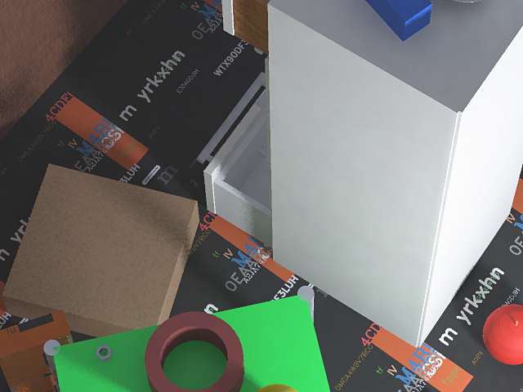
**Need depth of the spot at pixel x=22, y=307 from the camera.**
roughly 247 centimeters

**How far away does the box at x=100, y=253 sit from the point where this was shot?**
roughly 247 centimeters

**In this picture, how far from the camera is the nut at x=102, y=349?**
roughly 223 centimeters

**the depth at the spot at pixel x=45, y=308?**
roughly 245 centimeters

